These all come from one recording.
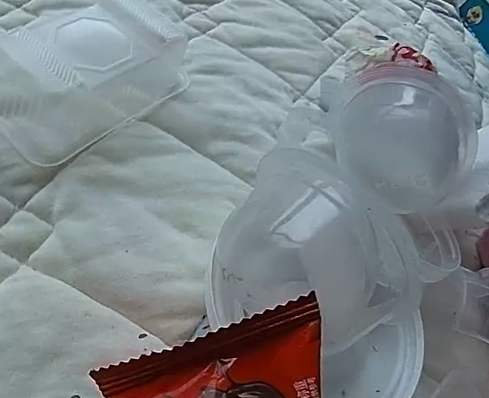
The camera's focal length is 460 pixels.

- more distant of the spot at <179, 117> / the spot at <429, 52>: the spot at <429, 52>
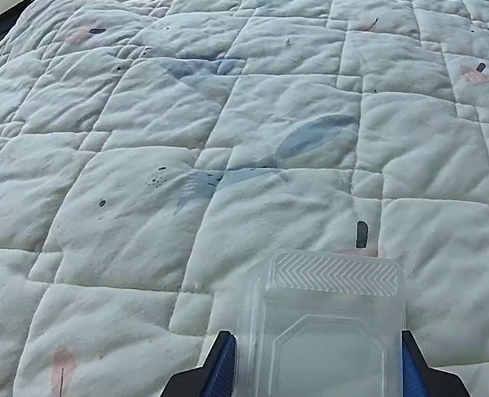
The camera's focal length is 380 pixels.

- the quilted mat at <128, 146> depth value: 196 mm
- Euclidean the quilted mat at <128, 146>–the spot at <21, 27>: 222 mm
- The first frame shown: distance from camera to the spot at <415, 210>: 198 mm
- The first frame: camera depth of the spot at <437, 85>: 190 mm
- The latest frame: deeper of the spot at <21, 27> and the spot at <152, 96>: the spot at <21, 27>
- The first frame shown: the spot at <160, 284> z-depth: 154 mm
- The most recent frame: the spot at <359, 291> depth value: 134 mm
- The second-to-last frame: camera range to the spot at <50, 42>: 157 mm
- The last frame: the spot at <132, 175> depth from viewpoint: 184 mm
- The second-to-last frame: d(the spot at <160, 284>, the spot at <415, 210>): 118 mm
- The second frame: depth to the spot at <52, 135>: 210 mm
